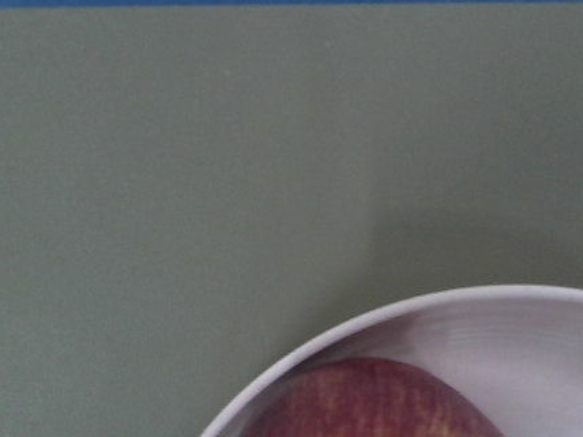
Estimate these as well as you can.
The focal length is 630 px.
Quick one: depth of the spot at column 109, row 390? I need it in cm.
19.5 cm
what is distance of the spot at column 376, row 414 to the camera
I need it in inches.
5.4 in
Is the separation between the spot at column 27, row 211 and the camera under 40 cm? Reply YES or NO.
YES
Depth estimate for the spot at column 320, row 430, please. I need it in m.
0.137 m
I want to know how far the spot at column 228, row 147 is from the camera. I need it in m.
0.182 m
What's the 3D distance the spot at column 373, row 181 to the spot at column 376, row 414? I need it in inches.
2.7 in
